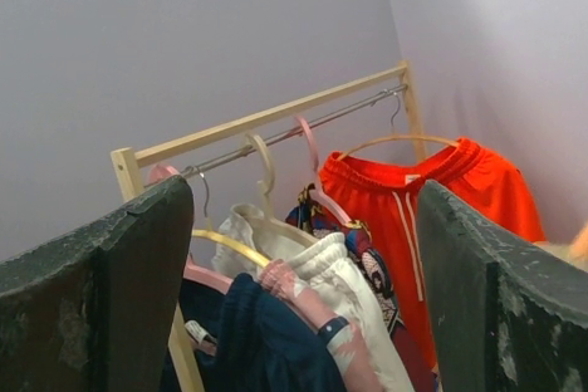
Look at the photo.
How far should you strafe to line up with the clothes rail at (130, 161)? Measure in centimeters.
19.0 cm to the left
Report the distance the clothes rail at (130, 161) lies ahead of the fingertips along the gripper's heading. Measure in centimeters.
22.6 cm
